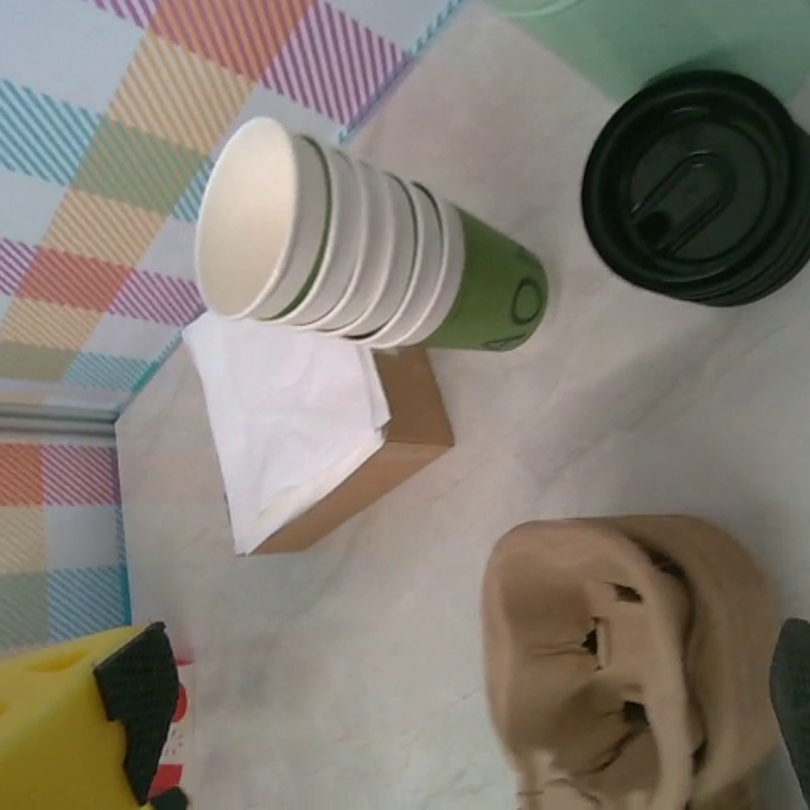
To avoid the frontmost black lid, the gripper should sidestep left.
Vertical direction of the frontmost black lid from the brown box at (419,429) in the frame: up
If the frontmost black lid were picked up and set down at the brown box at (419,429), it would have traveled across the image to the left.
The depth of the brown box at (419,429) relative to the frontmost black lid, from the camera's perspective: farther.
